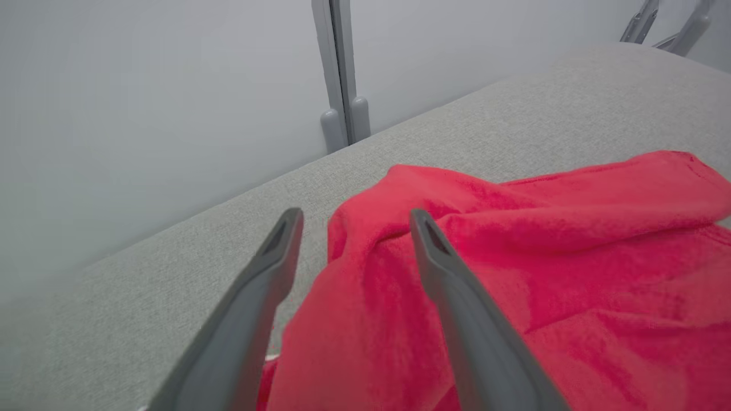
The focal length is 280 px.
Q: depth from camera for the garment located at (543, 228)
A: Maybe 15.9 cm.
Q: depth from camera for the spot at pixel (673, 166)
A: Maybe 22.5 cm.
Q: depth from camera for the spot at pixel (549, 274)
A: Maybe 17.2 cm.
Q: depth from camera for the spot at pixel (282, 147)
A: Maybe 55.2 cm.
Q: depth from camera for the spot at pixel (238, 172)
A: Maybe 53.7 cm.
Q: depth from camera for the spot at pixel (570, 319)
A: Maybe 15.3 cm.
